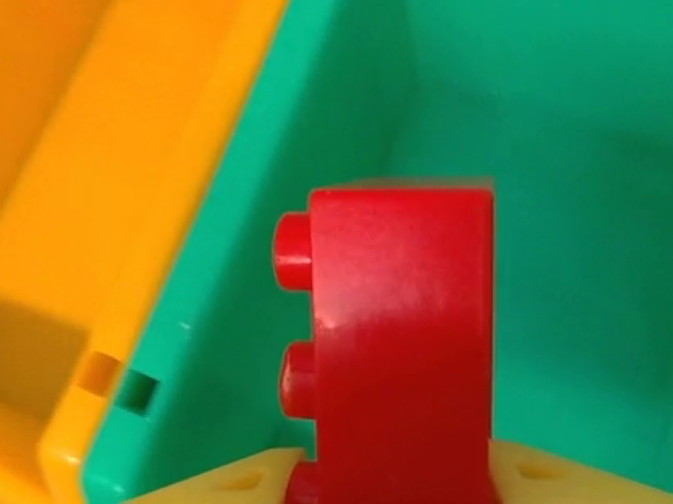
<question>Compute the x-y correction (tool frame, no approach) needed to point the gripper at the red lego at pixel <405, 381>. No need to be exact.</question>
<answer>right by 0.00 meters, up by 0.03 meters</answer>
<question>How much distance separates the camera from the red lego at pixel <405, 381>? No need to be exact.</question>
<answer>0.07 meters</answer>
